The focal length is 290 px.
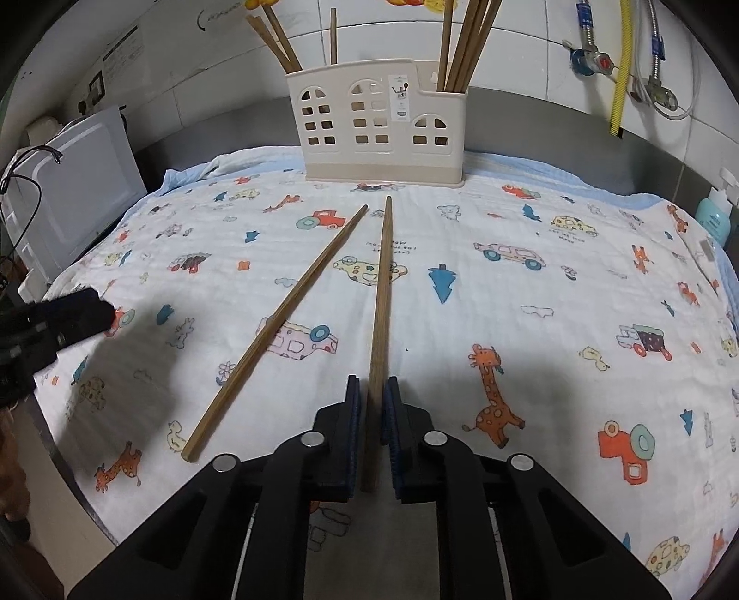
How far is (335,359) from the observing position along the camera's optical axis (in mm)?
144

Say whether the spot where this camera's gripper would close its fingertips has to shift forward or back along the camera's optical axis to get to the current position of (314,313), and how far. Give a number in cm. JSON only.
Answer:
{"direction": "forward", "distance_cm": 3.8}

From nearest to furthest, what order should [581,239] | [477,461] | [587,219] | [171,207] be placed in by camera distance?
[477,461], [581,239], [587,219], [171,207]

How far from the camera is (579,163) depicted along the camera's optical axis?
0.985ft

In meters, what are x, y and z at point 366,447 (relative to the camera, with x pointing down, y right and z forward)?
(0.057, -0.001, 0.111)

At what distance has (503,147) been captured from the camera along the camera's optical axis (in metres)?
0.329

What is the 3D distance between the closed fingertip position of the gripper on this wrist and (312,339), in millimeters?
46

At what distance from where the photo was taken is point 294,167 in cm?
36.9

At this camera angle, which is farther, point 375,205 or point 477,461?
point 375,205

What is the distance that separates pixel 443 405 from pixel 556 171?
16.00 inches

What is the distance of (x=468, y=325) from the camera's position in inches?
5.95

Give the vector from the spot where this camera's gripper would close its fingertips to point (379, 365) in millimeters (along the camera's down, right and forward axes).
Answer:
(-11, 4, 8)

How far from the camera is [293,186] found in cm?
31.5

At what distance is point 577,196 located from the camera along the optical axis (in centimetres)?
27.0

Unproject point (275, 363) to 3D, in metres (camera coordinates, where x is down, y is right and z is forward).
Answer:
(0.027, -0.050, 0.144)

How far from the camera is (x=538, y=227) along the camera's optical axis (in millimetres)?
217

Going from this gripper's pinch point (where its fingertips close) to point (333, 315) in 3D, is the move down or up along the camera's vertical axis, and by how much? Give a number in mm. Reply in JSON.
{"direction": "up", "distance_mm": 36}

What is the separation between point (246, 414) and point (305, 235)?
0.512ft

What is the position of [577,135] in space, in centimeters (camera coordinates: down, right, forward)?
(-26.4, 30.8, 27.1)

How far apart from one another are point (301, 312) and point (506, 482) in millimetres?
141

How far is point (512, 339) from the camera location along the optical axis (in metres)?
0.141

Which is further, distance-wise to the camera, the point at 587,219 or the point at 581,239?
the point at 587,219

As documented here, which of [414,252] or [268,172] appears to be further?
[268,172]

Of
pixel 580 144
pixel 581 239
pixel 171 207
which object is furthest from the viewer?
pixel 171 207

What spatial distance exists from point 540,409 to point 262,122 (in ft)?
1.671

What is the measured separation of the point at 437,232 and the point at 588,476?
7.72 inches

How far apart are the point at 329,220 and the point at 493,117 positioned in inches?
11.45
